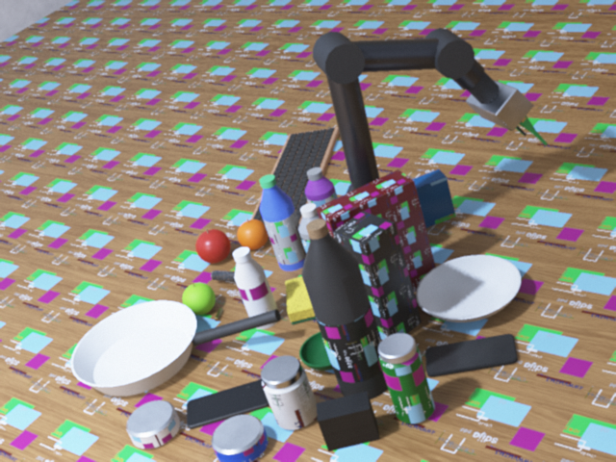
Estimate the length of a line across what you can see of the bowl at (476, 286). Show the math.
Actual span ≈ 17.8 cm
Edge pixels: (418, 301), (520, 276)
Span in the image = √((520 - 418)² + (301 - 276)²) = 105 px
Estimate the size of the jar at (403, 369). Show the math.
Actual span ≈ 14.2 cm
Edge pixels: (393, 334), (419, 422)
Span in the image = √((419 - 393)² + (422 - 334)²) = 92 px
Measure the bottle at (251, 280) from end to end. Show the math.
Actual span ≈ 12.6 cm
Edge pixels: (240, 249), (263, 312)
Span in the image = √((263 - 240)² + (312 - 249)²) = 67 px
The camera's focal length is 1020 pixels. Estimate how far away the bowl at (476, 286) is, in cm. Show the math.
Distance from the camera = focal length × actual span / span in the image = 1020 × 17.8 / 105 = 172.9 cm
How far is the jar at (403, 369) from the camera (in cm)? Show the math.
Distance from the camera = focal length × actual span / span in the image = 1020 × 14.2 / 92 = 157.4 cm
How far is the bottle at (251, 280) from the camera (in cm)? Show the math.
Distance from the camera = focal length × actual span / span in the image = 1020 × 12.6 / 67 = 191.8 cm
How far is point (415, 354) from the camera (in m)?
1.489
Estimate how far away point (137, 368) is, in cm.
185.4
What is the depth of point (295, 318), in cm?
183.3
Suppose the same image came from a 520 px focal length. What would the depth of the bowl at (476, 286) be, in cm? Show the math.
Distance from the camera = focal length × actual span / span in the image = 520 × 17.8 / 105 = 88.2 cm
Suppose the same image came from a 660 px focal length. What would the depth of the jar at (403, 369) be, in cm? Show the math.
Distance from the camera = focal length × actual span / span in the image = 660 × 14.2 / 92 = 101.9 cm
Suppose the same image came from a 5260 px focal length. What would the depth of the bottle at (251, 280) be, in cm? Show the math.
Distance from the camera = focal length × actual span / span in the image = 5260 × 12.6 / 67 = 989.2 cm
